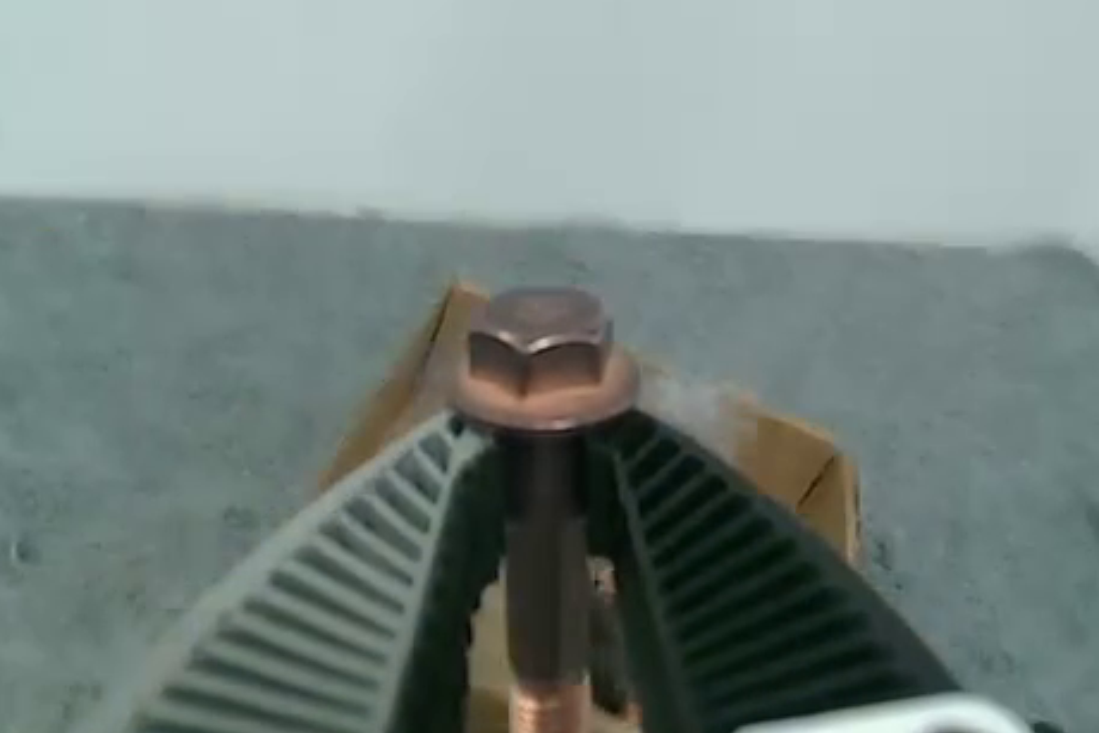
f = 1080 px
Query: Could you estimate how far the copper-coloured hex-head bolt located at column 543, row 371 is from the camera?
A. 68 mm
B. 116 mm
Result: B
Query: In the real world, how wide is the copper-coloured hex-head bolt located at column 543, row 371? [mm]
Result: 19 mm
